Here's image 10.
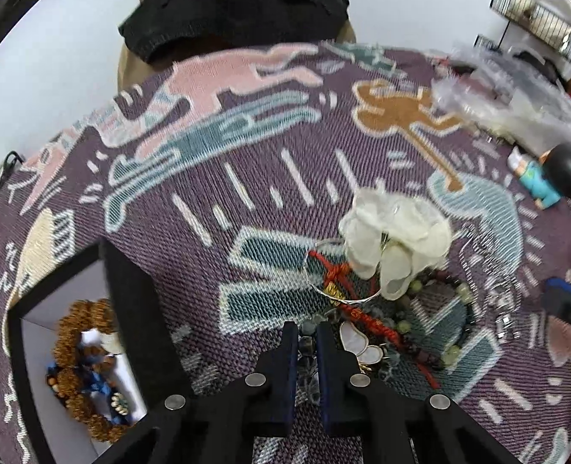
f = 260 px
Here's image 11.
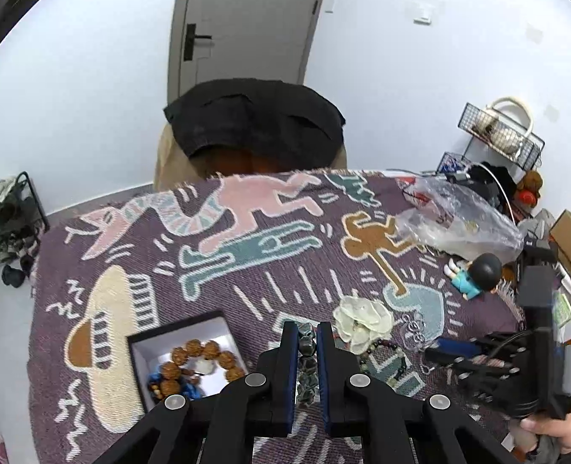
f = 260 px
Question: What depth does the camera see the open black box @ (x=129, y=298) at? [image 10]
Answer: 112 millimeters.

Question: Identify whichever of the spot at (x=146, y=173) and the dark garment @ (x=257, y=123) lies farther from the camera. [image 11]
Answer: The spot at (x=146, y=173).

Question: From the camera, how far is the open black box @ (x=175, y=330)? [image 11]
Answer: 223 millimeters.

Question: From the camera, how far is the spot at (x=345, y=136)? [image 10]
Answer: 229 millimeters.

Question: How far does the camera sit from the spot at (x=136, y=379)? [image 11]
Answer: 178 millimeters.

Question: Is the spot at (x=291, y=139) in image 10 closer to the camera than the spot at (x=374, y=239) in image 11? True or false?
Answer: True.

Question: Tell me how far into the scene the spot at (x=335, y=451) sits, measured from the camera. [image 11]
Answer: 187 millimeters.

